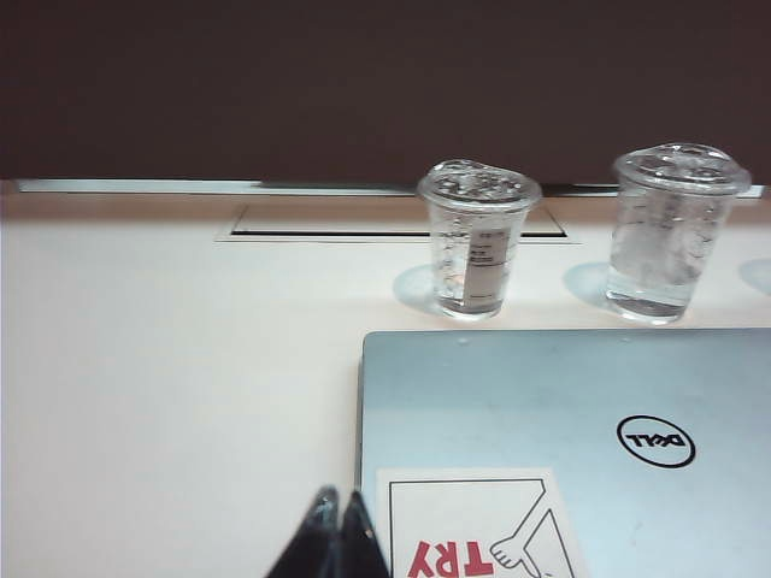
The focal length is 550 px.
[request] Reply with right or left: which side of the silver Dell laptop is the white label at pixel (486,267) on in the image?
[reply] left
[request] Which lateral direction should the end effector move to get clear of the cup?
[reply] left
[request] is the white label down or up from the silver Dell laptop in the frame
[reply] up
[request] If the gripper moves 40 cm straight forward, do its fingertips overshoot the position level with the silver Dell laptop?
[reply] Yes
[request] Relative to the photo, should the silver Dell laptop be pushed down or up so it arrives at the cup?
[reply] up
